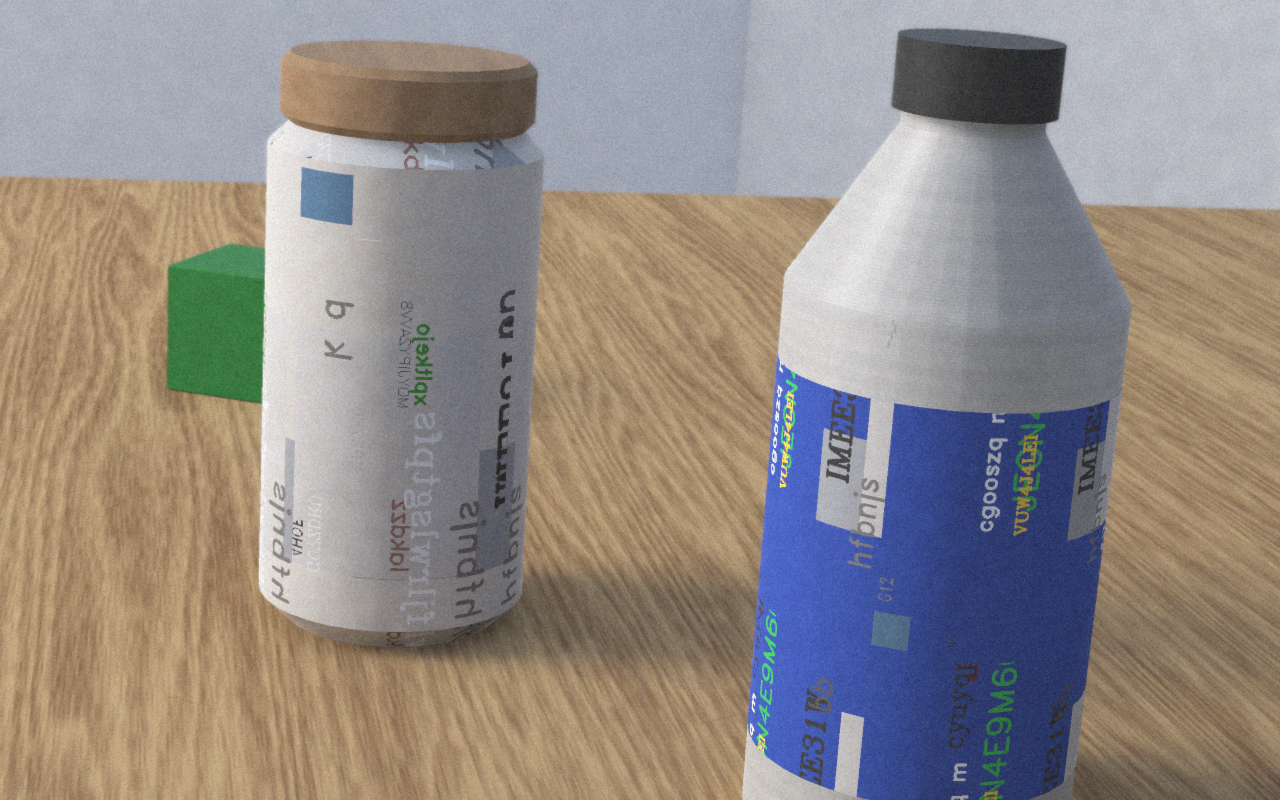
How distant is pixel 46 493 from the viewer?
59.7 cm

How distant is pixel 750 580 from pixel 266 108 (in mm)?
3025

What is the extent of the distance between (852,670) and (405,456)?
0.416 feet

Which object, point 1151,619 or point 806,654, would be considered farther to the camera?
point 1151,619

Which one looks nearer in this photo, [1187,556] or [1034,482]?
[1034,482]

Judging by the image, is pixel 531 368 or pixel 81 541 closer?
pixel 531 368

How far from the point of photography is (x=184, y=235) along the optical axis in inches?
36.51

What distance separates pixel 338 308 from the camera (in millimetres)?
483

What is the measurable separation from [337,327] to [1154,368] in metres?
0.410

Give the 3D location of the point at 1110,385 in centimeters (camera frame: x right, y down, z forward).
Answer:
(8.3, -0.3, 40.4)

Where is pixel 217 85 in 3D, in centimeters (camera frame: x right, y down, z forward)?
(-63.5, -47.3, 341.8)

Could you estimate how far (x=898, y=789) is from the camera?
409 mm

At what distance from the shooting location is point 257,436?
0.659 metres

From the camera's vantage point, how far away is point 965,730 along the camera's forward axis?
1.332 ft

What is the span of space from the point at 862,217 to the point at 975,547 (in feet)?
0.201

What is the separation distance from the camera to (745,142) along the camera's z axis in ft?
13.951

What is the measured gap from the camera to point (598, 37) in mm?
3945
